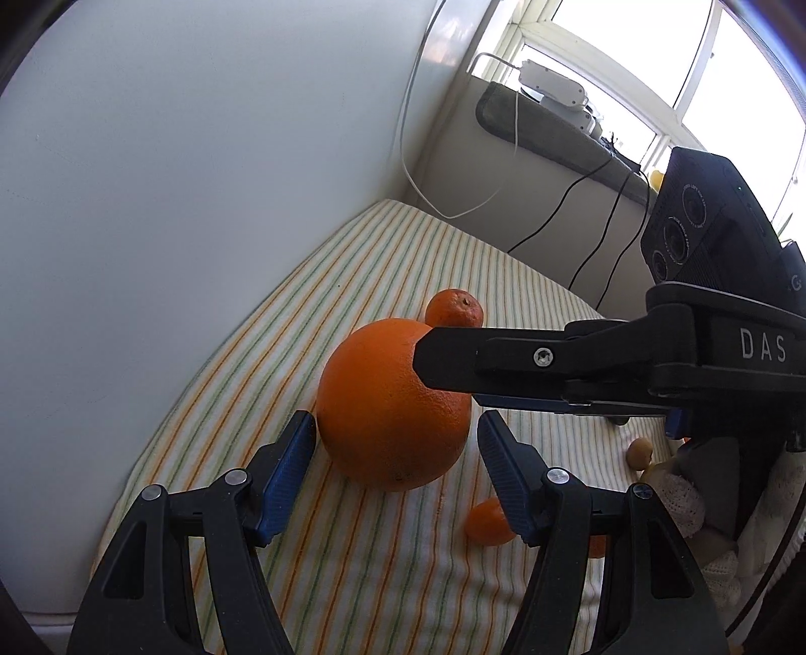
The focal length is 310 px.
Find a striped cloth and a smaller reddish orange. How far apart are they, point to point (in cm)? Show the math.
Striped cloth: pixel (352, 281), depth ≈ 21.3 cm
Smaller reddish orange: pixel (454, 309), depth ≈ 18.8 cm
Difference across the image ≈ 7.0 cm
Depth difference = 21.3 - 18.8 = 2.5 cm
Total distance = √(difference across the image² + depth difference²) = √(7.0² + 2.5²) = 7.4 cm
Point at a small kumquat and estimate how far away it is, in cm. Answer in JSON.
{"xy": [486, 521], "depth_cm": 11.5}
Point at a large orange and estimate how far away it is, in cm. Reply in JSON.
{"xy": [388, 408], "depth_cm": 9.5}
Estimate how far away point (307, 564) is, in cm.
9.2
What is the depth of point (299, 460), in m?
0.092
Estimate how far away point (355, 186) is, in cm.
23.6
